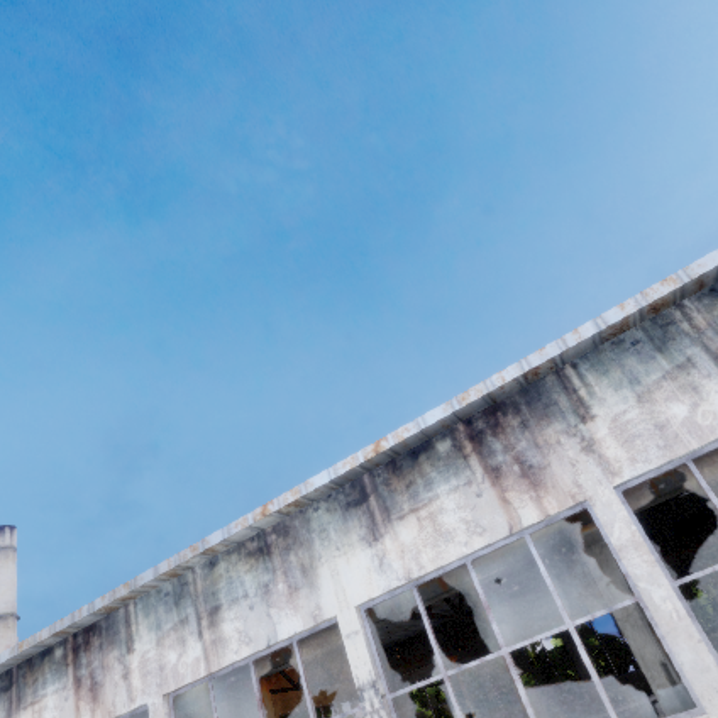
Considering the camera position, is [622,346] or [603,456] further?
[622,346]

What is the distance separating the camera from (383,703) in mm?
7028

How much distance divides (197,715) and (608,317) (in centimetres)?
1541

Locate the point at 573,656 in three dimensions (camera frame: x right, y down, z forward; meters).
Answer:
(9.03, 12.58, 21.15)

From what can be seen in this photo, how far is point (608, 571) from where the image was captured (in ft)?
29.1

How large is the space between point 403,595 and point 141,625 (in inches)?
199

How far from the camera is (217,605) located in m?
9.06

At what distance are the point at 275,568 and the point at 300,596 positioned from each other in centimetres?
73

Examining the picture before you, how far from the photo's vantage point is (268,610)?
8526mm

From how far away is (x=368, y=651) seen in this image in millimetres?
7459

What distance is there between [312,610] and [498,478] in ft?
11.8

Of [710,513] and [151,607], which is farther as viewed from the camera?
[710,513]

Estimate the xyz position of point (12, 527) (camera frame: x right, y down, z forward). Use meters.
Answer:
(-32.21, 16.00, 49.54)

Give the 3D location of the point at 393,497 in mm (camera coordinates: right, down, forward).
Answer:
(553, 2219, 8293)

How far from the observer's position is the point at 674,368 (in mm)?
7102

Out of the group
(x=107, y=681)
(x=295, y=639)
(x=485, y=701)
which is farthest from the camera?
(x=485, y=701)

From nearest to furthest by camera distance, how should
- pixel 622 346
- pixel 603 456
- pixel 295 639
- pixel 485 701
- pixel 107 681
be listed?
pixel 603 456, pixel 622 346, pixel 295 639, pixel 107 681, pixel 485 701

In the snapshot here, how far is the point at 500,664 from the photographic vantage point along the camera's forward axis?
29.5 metres

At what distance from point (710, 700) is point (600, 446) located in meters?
3.12

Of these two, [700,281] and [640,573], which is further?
[700,281]

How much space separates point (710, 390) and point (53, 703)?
12662 millimetres

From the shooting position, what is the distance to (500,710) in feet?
70.7

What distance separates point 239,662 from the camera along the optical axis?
8547 mm
